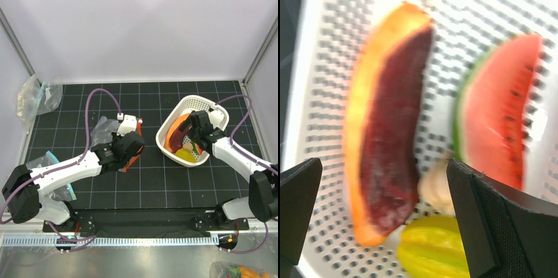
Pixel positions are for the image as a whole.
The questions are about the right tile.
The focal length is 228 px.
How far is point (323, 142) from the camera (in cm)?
23.6
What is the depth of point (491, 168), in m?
0.19
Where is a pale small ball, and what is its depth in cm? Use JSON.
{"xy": [436, 185], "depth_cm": 20.6}
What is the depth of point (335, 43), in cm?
22.4
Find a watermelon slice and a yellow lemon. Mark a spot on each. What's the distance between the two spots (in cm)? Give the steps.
Watermelon slice: at (502, 111), depth: about 19.0 cm
Yellow lemon: at (433, 250), depth: about 20.0 cm
Offset in the image plane: about 13.4 cm
Depth offset = 20.0 - 19.0 = 1.0 cm
Total distance = sqrt(offset in the image plane^2 + depth offset^2) = sqrt(13.4^2 + 1.0^2) = 13.4 cm
